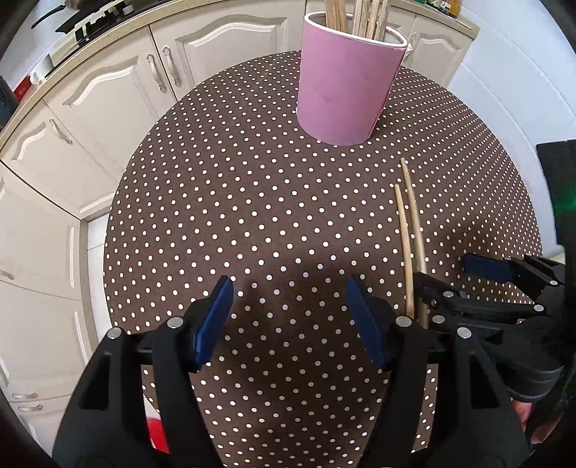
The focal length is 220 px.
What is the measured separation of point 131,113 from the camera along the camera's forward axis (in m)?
0.496

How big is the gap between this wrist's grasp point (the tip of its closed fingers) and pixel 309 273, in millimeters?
25

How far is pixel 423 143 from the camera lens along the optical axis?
0.202 meters

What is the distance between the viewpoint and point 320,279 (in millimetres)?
150

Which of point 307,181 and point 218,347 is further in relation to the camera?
point 307,181

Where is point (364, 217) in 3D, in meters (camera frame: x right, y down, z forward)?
(0.059, -0.004, 0.167)

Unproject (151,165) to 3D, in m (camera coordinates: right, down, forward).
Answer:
(-0.134, -0.056, 0.182)

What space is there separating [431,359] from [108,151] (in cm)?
91.8

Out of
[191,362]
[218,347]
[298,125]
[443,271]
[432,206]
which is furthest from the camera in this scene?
[298,125]

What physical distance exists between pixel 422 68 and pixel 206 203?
3.296ft

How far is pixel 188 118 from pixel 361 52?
18.3 centimetres

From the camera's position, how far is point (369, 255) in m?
0.157

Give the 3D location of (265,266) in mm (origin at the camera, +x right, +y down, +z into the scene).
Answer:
(-16, 30, 152)

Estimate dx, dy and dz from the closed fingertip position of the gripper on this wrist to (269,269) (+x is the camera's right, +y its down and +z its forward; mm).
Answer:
(-13, -2, 21)

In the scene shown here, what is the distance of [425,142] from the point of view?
203 millimetres

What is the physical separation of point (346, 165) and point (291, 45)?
554 mm

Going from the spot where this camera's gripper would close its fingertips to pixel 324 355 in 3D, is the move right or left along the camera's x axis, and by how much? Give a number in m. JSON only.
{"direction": "right", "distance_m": 0.024}

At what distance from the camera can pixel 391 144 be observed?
199 mm

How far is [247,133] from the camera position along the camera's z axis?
0.195 meters

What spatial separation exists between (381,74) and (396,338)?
0.523 feet

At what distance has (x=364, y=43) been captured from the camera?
9.8 cm

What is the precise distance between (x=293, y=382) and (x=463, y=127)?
36.4 cm

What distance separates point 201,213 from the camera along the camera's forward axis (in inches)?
6.49

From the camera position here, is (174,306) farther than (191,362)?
Yes

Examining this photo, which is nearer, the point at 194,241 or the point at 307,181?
the point at 194,241

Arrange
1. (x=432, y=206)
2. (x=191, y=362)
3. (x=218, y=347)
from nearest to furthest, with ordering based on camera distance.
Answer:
(x=191, y=362) < (x=218, y=347) < (x=432, y=206)

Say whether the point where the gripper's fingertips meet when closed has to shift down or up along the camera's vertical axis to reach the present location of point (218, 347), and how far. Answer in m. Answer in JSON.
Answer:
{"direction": "down", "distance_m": 0.051}
